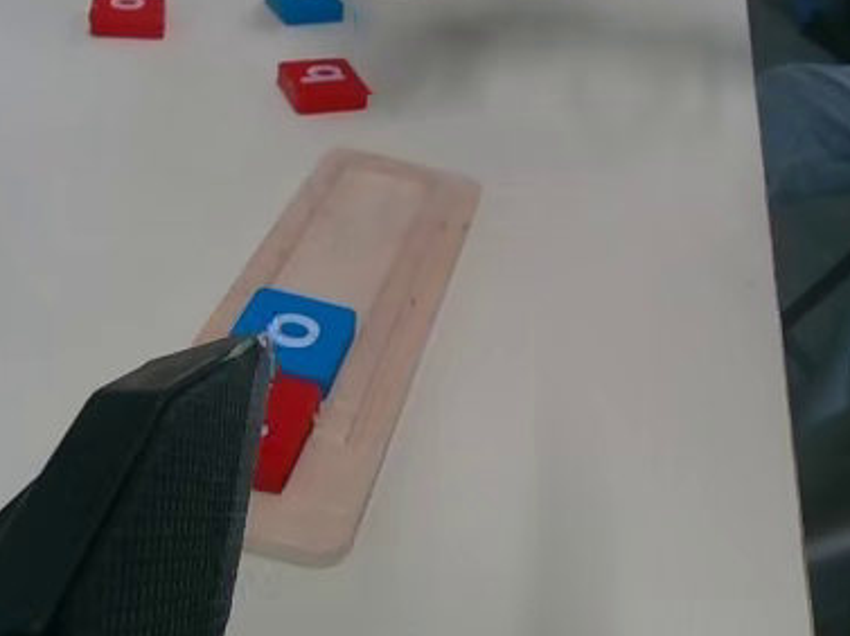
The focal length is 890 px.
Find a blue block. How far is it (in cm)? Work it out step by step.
Pixel: (310, 330)
Edges: (246, 308), (346, 355)
Span in the image = √((346 − 246)² + (355 − 308)²) = 110 px
Real span ≈ 2.9 cm
Distance from the camera = focal length × real span ÷ span in the image = 890 × 2.9 ÷ 110 = 23.5 cm
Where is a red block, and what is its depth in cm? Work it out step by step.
Pixel: (314, 84)
Edges: (283, 89), (362, 83)
Span in the image = √((362 − 283)² + (89 − 83)²) = 79 px
Real span ≈ 2.9 cm
Distance from the camera = focal length × real span ÷ span in the image = 890 × 2.9 ÷ 79 = 32.7 cm
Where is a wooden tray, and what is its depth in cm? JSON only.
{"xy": [370, 235], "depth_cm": 27.1}
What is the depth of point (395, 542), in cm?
19.0
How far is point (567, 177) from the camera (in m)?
0.32
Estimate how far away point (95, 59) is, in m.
0.33
